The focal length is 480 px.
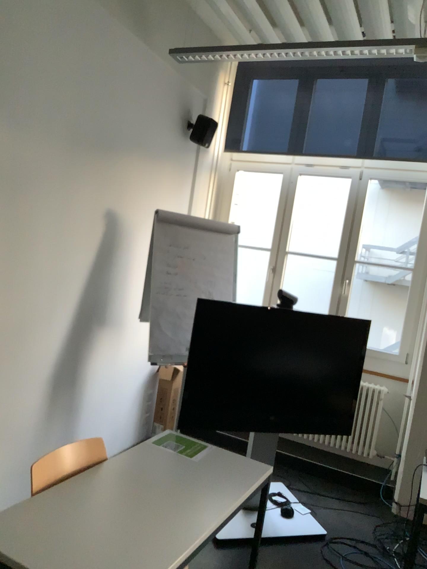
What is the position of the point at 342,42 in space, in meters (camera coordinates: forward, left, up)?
(2.88, -0.78, 1.42)

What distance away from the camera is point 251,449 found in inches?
122

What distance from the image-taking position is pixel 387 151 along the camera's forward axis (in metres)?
3.86

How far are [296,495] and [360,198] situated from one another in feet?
8.20

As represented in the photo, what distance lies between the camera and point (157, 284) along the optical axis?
3.31 metres

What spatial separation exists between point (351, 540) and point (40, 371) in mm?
2236

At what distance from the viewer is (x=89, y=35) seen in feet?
9.09

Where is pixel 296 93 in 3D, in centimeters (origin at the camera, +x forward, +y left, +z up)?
(446, -78, 173)

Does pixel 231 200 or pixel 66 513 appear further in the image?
pixel 231 200

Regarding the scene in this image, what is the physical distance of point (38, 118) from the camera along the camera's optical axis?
2520mm

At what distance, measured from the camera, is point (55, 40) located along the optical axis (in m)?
2.56

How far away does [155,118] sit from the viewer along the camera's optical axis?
11.7 ft

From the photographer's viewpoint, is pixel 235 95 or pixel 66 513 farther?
pixel 235 95

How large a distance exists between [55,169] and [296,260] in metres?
2.46

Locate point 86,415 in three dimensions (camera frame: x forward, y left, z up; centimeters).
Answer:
(336, 89, -97)

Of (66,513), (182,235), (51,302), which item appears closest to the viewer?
(66,513)

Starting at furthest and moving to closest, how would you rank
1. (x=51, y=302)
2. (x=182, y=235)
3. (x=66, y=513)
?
(x=182, y=235)
(x=51, y=302)
(x=66, y=513)

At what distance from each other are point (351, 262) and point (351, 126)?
1.15 m

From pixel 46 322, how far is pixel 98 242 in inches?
25.5

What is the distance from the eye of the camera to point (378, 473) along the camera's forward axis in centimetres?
383

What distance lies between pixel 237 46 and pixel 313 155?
4.14 ft

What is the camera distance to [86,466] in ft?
6.51

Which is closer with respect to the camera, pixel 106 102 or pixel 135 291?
pixel 106 102
